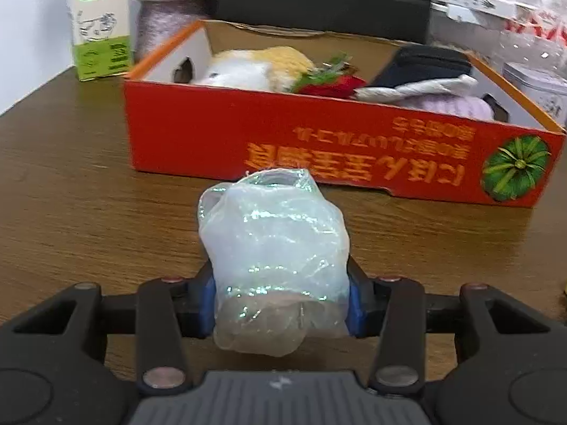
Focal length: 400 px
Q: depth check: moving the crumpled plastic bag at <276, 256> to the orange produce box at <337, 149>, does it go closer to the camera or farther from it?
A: farther
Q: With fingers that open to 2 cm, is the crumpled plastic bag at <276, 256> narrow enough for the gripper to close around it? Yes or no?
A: no
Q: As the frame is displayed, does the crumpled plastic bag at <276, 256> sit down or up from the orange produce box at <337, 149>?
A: down
